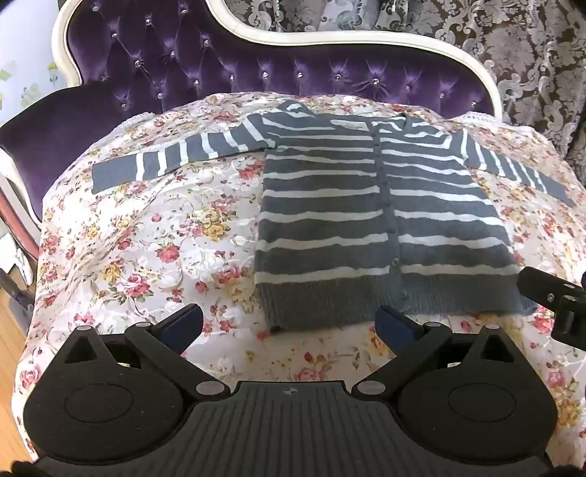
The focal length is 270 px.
From where this photo was taken, how far away is the surface at (230, 321), in mm? Just the number. -> 205
In this photo, does the surface at (495, 105) lie less than 200 mm from the point the shot was taken from? -> nope
Less than 300 mm between the lens and the surface at (248, 43)? -> nope
depth from camera for the surface at (223, 37)
Answer in mm. Just the number. -> 520
Estimate depth: the surface at (463, 286). Answer in mm. Just the number. -> 216
